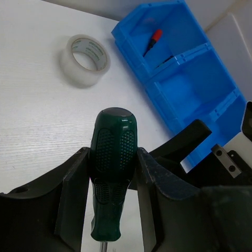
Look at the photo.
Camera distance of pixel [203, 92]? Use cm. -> 65.6 cm
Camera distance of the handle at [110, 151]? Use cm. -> 12.3 cm
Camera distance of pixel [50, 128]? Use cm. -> 36.6 cm
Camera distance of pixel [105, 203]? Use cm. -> 13.7 cm
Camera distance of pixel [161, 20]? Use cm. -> 60.3 cm
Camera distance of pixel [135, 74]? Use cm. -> 52.7 cm
